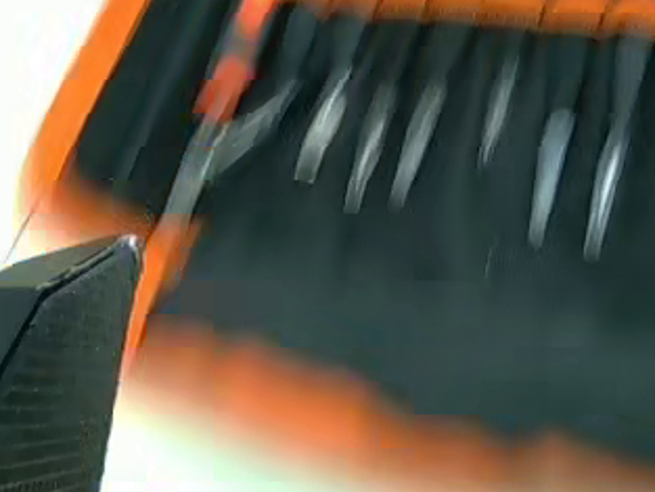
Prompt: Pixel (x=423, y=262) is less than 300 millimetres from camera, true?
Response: Yes.

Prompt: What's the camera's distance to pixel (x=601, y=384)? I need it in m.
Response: ~0.169 metres.

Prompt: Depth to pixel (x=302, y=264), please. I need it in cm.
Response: ~19.5 centimetres.

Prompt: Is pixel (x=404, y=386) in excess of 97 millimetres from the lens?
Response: Yes.

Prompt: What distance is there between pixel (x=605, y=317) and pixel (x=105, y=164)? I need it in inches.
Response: ~4.8 inches.

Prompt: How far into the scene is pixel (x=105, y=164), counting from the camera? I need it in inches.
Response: ~7.9 inches.

